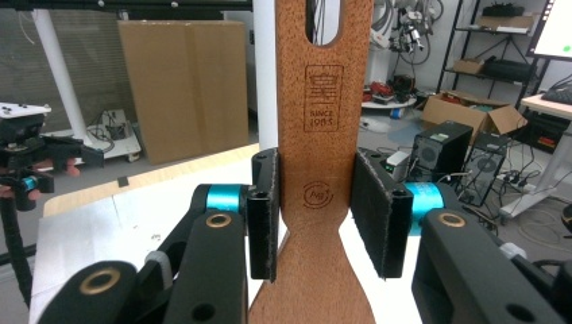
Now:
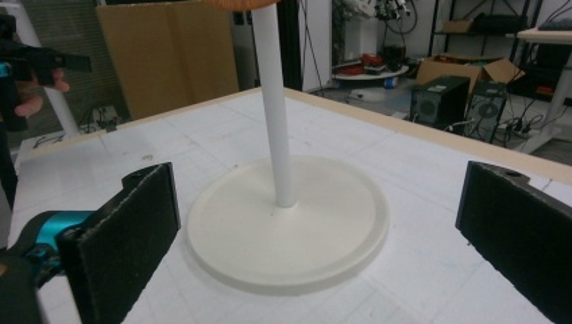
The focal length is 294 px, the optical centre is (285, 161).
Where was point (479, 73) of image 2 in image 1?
[483, 119]
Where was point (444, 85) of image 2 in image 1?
[447, 134]
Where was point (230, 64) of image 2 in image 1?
[241, 84]
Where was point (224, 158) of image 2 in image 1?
hidden
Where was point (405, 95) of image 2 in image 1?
[410, 128]
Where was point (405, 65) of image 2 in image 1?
[413, 97]
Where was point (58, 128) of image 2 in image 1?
[68, 127]
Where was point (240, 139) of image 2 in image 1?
hidden
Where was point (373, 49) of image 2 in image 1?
[383, 77]
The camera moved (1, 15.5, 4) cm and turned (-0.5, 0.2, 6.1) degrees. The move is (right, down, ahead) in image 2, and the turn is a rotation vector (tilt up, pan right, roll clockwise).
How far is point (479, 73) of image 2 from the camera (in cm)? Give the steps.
In image 1: (483, 119)
Lens distortion: small
Corrected for the turn = (483, 119) rotated by (0.5, -0.2, -6.1) degrees = (476, 96)
Parallax in y = 96 - 73 = 23 px
Pixels from centre = 96 - 161 = -65 px
Depth = (focal length * move down - pixels from centre * move ahead) / parallax = (294 * 15.5 - (-65) * 4) / 23 = (4557 - (-260)) / 23 = 4817 / 23 = 209.4 cm
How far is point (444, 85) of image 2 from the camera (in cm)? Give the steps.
In image 1: (447, 134)
Lens distortion: small
Corrected for the turn = (447, 134) rotated by (0.5, -0.2, -6.1) degrees = (442, 114)
Parallax in y = 114 - 85 = 29 px
Pixels from centre = 114 - 161 = -47 px
Depth = (focal length * move down - pixels from centre * move ahead) / parallax = (294 * 15.5 - (-47) * 4) / 29 = (4557 - (-188)) / 29 = 4745 / 29 = 163.6 cm
